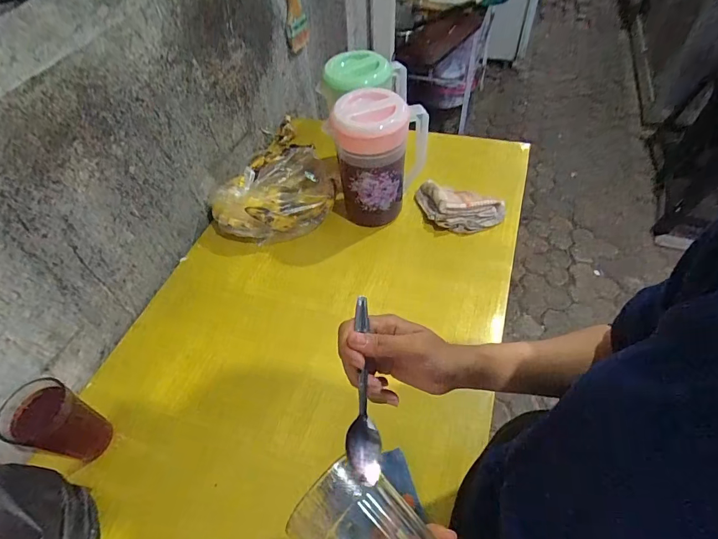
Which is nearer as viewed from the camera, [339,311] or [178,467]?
[178,467]

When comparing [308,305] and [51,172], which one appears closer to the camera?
[51,172]

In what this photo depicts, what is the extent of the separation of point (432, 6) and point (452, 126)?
0.923 metres

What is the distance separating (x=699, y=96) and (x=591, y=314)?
110.1 centimetres

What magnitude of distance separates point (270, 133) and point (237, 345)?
0.586 m

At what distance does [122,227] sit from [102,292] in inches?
4.21

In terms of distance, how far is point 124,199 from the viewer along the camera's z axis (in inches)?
25.41

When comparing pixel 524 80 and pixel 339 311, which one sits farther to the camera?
pixel 524 80

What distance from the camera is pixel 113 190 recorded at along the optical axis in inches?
24.45

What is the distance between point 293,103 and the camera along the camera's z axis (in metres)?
1.108

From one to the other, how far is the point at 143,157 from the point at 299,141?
16.30 inches

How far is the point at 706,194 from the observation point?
156.4 cm

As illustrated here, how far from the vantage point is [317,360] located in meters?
0.626

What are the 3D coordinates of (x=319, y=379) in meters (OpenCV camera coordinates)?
(-0.059, 0.163, 0.606)

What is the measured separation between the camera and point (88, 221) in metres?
0.593

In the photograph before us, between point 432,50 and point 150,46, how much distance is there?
92.9 centimetres

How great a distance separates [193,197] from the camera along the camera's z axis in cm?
79.7

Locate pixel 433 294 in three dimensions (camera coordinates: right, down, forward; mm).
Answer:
(127, 43, 695)

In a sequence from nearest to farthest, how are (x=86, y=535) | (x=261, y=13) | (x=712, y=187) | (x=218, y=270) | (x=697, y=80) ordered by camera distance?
(x=86, y=535), (x=218, y=270), (x=261, y=13), (x=712, y=187), (x=697, y=80)

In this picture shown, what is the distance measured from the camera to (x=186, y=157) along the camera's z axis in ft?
2.481

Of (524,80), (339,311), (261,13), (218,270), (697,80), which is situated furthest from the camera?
(524,80)

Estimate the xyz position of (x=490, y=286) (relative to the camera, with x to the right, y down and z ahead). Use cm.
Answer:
(22.5, 2.9, 70.3)

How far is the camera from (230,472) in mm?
545
